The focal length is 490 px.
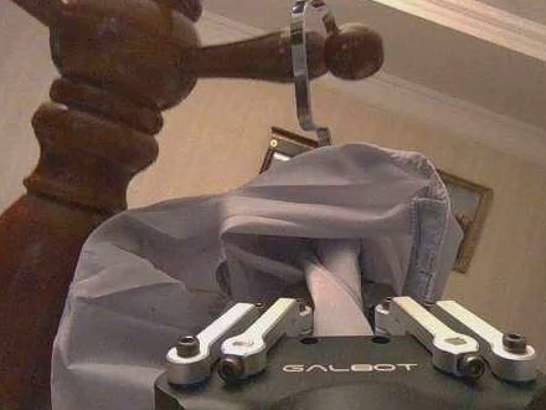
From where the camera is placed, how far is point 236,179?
129.48 inches

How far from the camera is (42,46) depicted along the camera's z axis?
3366mm

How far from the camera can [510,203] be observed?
10.839ft

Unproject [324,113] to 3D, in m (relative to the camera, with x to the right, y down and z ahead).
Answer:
(0.356, -0.630, 3.326)

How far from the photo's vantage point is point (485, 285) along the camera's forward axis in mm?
3280

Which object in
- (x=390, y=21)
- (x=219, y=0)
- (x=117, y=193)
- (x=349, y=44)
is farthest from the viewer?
(x=219, y=0)

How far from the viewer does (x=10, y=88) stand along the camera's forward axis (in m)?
3.411

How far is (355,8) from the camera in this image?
256.2 cm

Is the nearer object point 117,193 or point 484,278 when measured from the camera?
point 117,193

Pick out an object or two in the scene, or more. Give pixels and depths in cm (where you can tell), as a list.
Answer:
- clothes hanger (304, 63)
- coat stand (97, 126): 28.0 cm

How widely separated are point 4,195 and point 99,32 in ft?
11.493

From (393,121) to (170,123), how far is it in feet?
5.039

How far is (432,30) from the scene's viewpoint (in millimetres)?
2490

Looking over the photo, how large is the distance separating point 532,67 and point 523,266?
1.447 metres

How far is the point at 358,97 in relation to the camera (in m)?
3.363

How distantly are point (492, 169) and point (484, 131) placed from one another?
0.911 ft

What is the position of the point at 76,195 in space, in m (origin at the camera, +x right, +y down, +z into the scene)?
(-0.110, -0.006, 0.283)

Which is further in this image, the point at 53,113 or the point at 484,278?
the point at 484,278
